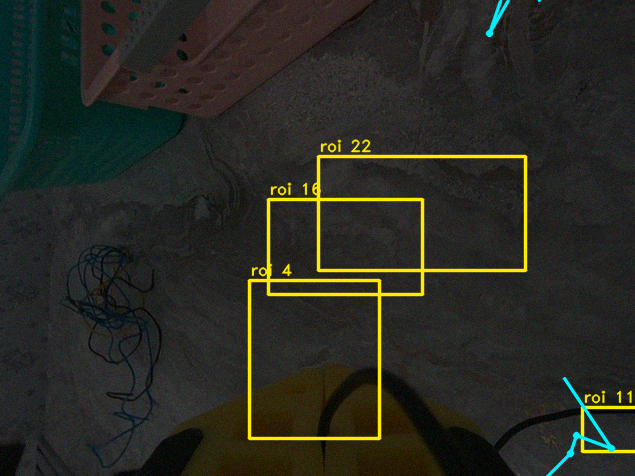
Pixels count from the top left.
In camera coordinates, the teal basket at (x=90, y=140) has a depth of 27.0 cm.
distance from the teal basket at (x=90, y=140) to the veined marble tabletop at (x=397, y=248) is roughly 23.2 cm
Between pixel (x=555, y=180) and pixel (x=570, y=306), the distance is 4.0 cm.
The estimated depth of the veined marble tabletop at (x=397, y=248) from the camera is 16.4 cm.
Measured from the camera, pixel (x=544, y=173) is 12.5 cm away.
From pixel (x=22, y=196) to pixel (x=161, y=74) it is 66.2 cm.
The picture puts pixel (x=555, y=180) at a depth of 12.3 cm.
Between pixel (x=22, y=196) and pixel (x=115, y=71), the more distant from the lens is pixel (x=22, y=196).
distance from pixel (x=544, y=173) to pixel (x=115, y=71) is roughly 19.0 cm
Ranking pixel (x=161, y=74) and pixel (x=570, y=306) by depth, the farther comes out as pixel (x=161, y=74).
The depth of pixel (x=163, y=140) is 32.0 cm.
